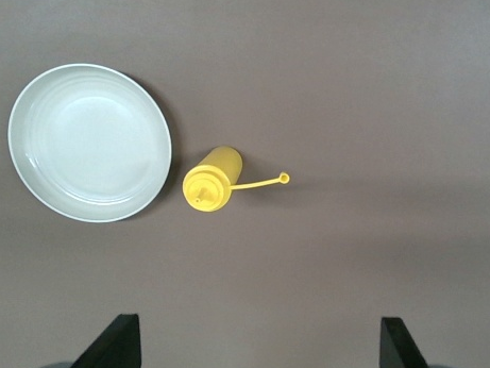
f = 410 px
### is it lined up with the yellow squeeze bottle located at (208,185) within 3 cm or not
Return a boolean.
false

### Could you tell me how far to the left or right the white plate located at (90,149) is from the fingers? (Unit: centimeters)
About 24.3 cm left, I think.

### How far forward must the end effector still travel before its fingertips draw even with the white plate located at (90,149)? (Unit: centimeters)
Still 37.4 cm.

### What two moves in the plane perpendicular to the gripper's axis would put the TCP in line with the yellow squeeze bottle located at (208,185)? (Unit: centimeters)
Shift 6.5 cm left and 2.5 cm up.

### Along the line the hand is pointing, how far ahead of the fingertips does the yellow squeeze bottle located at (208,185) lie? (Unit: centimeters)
Roughly 23.3 cm ahead of the tips.

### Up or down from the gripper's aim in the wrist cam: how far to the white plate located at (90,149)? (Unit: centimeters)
Looks like 5.3 cm up.

